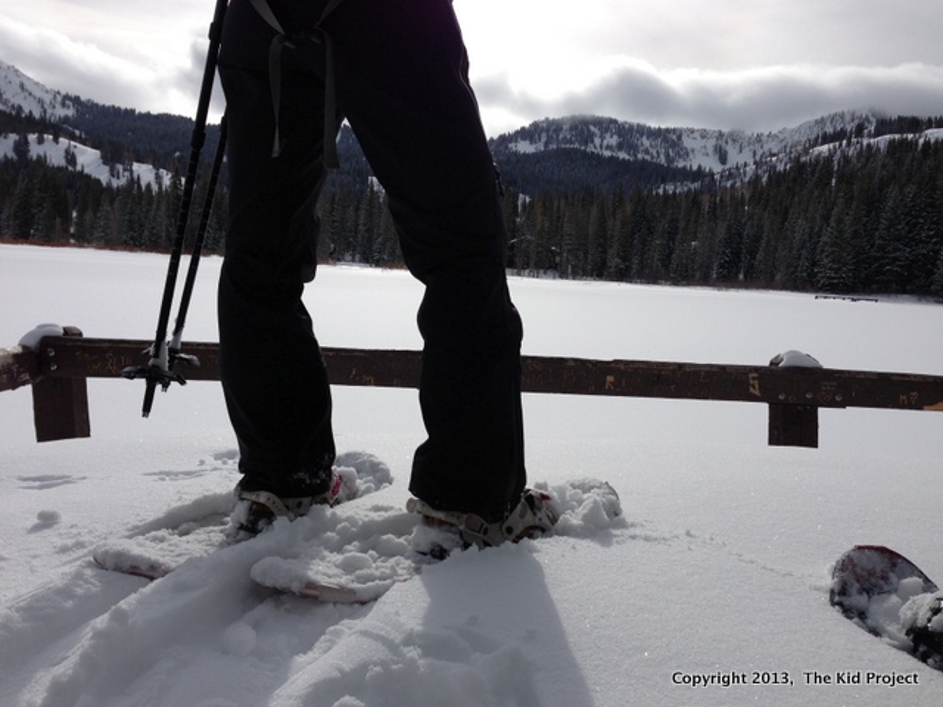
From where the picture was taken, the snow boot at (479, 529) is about 139 centimetres away.
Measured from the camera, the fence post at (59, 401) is 249 centimetres away.
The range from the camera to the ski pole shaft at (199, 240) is 174 centimetres.
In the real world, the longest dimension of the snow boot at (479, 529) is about 26 centimetres.
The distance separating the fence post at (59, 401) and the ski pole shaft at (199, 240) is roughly 109 centimetres.
